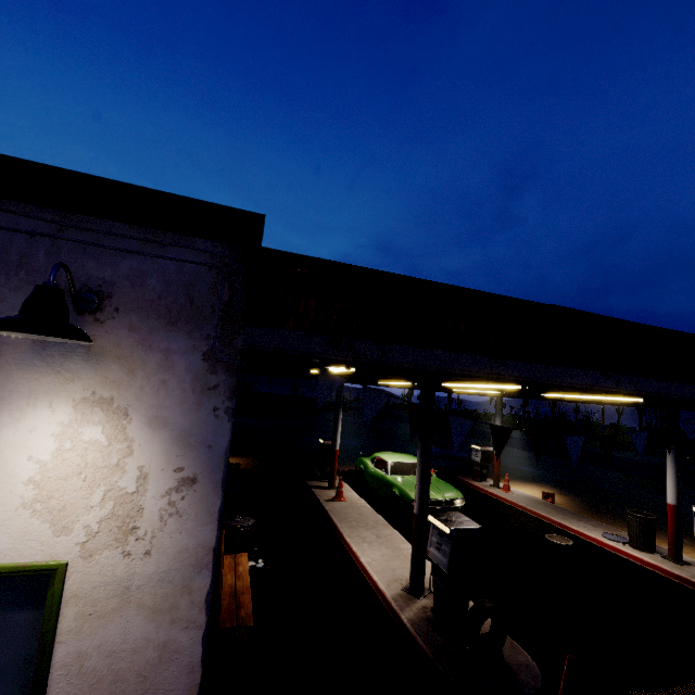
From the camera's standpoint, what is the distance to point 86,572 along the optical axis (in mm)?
2234

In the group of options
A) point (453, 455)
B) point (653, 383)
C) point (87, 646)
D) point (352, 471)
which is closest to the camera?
point (87, 646)

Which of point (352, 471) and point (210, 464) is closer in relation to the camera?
point (210, 464)

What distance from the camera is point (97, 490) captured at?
2289 millimetres

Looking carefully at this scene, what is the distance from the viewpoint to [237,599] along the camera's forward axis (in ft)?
17.2

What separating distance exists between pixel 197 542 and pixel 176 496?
1.17 feet

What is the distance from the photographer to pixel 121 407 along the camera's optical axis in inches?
93.3

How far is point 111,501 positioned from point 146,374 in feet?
2.82

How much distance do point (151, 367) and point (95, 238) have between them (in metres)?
0.97

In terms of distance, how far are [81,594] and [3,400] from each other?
4.36ft

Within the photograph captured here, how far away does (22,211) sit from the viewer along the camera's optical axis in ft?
7.50

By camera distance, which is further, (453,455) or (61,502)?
(453,455)

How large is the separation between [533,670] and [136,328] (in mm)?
6475

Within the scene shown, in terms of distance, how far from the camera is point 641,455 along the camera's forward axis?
4.33 meters

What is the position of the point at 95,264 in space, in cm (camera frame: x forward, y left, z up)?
(239, 174, 57)

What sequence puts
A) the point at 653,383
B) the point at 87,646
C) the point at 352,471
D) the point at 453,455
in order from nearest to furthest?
the point at 87,646 < the point at 653,383 < the point at 352,471 < the point at 453,455

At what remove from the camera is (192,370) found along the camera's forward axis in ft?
8.30

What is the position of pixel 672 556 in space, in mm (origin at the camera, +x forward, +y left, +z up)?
(8711, -8153, -5240)

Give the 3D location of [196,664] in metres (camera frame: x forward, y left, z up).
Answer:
(2.38, 1.04, -2.17)

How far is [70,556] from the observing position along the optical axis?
87.2 inches

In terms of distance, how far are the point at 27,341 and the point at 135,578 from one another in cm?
170

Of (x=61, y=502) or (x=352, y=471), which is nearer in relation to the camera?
(x=61, y=502)

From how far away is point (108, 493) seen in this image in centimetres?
231
